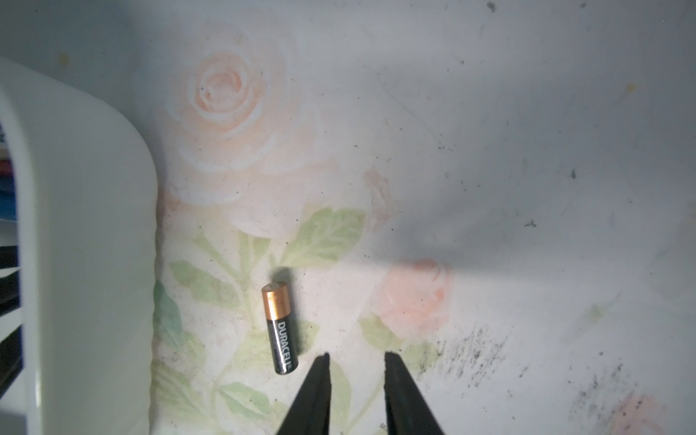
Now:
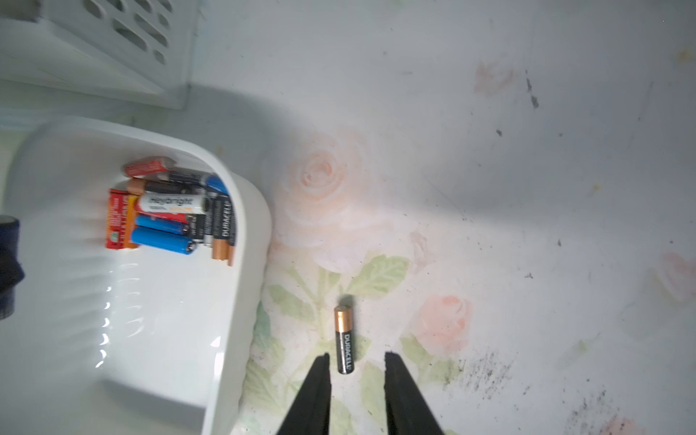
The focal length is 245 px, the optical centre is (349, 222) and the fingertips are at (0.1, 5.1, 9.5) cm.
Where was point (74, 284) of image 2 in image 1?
out of view
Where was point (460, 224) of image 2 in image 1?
[436, 155]
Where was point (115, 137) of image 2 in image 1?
out of view
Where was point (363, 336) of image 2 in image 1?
[309, 321]
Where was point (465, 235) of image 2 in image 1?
[442, 172]
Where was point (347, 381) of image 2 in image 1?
[292, 380]
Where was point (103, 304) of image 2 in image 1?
out of view
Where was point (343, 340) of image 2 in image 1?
[277, 330]
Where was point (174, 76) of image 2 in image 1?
out of view
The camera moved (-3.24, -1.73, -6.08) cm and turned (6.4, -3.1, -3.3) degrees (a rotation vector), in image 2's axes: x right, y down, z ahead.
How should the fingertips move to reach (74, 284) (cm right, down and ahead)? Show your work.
Match in image 1: out of view, so can't triangulate
Estimated depth: about 19.9 cm
Right of the camera: about -22.5 cm
Down from the camera: about 4.7 cm
Offset = (right, down, depth) - fingertips = (-22.5, 4.7, 19.9) - (0.1, 5.1, 9.5) = (-22.6, -0.4, 10.4) cm
Would closing now pinch that exact spot? no
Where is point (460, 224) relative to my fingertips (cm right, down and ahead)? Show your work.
Match in image 1: (436, 155)
Lens distortion: small, but non-square pixels can throw off triangulation
Estimated depth: about 19.3 cm
Right of the camera = (x - centre x) * depth / focal length = (460 - 349) * 19.3 / 245 = 8.7 cm
Down from the camera = (y - centre y) * depth / focal length = (224 - 222) * 19.3 / 245 = 0.2 cm
Offset = (right, down, depth) - fingertips = (8.7, 0.2, 19.3) - (0.1, 5.1, 9.5) = (8.6, -4.9, 9.8) cm
Would closing now pinch that exact spot? no
